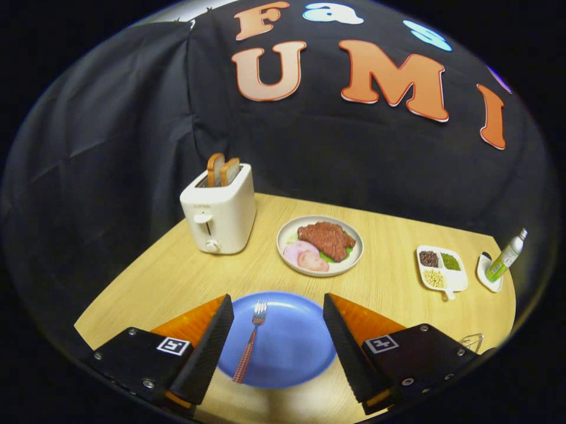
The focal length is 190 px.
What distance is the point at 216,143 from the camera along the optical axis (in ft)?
2.756

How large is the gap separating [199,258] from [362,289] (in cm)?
37.9

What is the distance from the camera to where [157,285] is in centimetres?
33.5

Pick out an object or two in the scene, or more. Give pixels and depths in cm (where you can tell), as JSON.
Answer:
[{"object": "fork", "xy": [250, 344], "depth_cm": 22.7}, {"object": "small bottle", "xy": [506, 256]}, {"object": "blue plate", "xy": [297, 347], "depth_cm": 23.2}, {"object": "white toaster", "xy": [219, 215], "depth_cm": 36.4}]

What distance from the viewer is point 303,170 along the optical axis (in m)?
0.752

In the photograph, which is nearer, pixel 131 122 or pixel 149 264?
pixel 149 264

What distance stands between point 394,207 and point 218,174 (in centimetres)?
62.6

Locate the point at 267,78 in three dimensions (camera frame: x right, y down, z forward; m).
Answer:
(-0.055, -0.583, 0.557)

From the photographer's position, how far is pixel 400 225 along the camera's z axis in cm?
54.0

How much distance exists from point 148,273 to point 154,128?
0.689 metres

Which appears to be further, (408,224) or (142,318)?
(408,224)

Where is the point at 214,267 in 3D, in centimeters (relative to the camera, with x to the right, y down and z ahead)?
(-15.5, 14.4, 40.1)

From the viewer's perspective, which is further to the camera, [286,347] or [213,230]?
[213,230]

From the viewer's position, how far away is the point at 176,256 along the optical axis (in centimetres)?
42.5

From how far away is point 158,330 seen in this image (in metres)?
0.072

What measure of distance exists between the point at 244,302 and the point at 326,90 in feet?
2.354

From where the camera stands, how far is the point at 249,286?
35.9 cm

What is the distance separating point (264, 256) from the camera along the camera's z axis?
1.442ft
